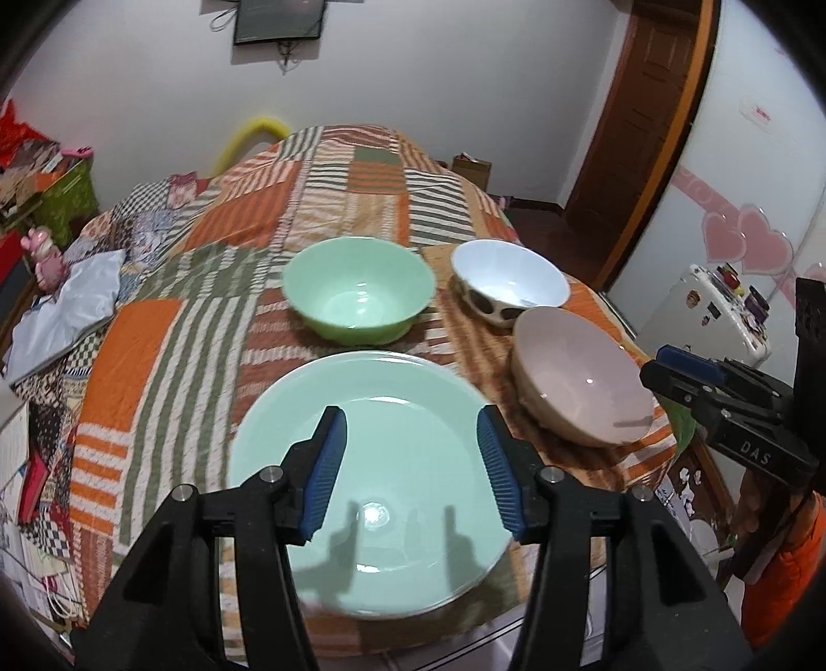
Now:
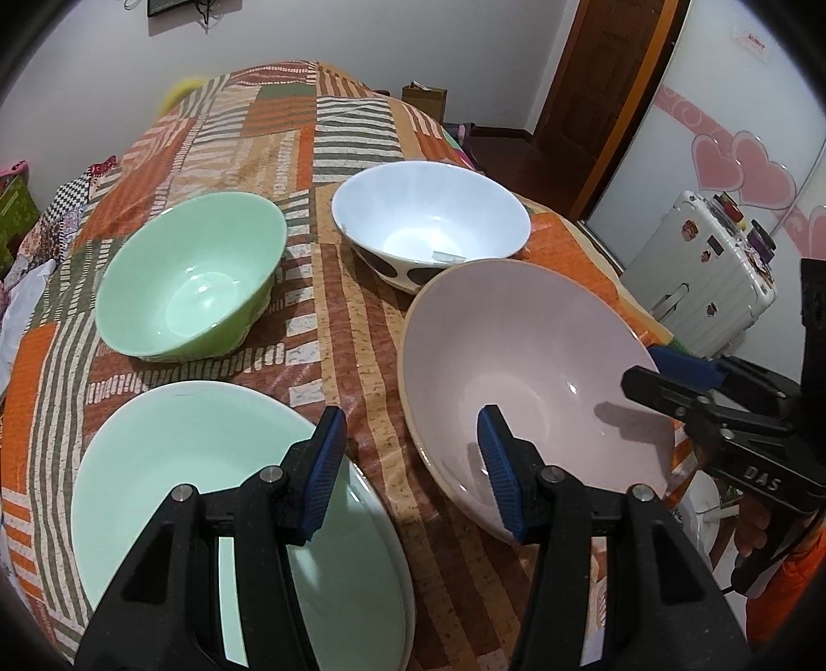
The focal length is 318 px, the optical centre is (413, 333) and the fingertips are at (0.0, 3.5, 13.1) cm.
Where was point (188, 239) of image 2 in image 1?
[343, 265]
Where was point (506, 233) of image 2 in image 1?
[550, 295]
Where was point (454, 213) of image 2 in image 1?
[520, 279]
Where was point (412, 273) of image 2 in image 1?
[504, 311]
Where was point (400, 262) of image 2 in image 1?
[499, 303]
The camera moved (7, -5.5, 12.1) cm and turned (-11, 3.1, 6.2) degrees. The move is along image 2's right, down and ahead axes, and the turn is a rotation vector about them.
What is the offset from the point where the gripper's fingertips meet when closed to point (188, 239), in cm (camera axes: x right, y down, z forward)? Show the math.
Match in image 1: (343, 265)
Lens distortion: too large to triangulate
Estimated depth ≈ 19.2 cm
Right of the camera ≈ -17.4 cm
Down from the camera ≈ -7.2 cm
Offset = (right, down, depth) − fingertips = (-17.4, -7.2, 19.2) − (0.0, 3.5, 13.1) = (-17.4, -10.7, 6.1) cm
Is that point where the fingertips would close? no
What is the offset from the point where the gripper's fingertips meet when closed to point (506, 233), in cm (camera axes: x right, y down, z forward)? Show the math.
Match in image 1: (550, 295)
Lens distortion: too large to triangulate
Estimated depth ≈ 22.1 cm
Right of the camera ≈ 6.8 cm
Down from the camera ≈ -7.4 cm
Offset = (right, down, depth) − fingertips = (6.8, -7.4, 22.1) − (0.0, 3.5, 13.1) = (6.8, -10.9, 9.0) cm
Is that point where the fingertips would close? no
